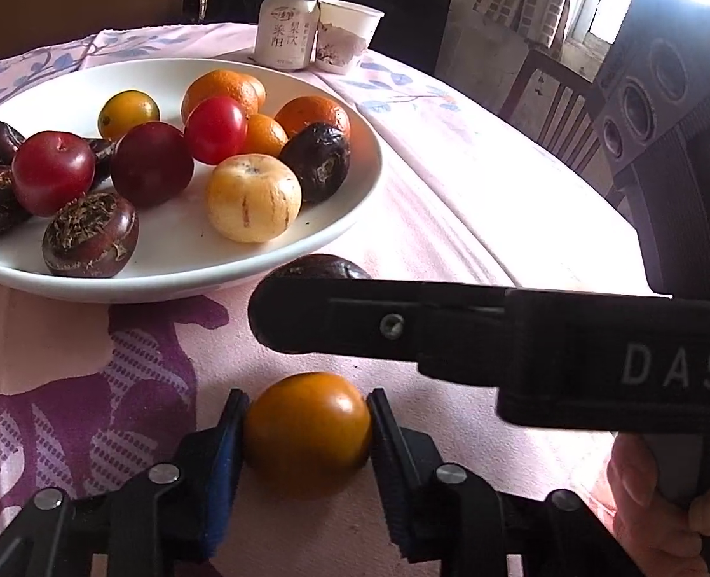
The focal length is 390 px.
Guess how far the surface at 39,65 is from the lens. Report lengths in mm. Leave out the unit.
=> 282
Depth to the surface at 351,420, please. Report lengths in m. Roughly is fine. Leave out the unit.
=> 0.10
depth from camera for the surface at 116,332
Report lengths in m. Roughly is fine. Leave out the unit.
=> 0.13
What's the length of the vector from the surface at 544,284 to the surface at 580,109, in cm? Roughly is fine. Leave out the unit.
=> 74
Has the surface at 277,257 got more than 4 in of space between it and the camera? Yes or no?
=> Yes.
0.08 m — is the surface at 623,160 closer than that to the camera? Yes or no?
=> No.
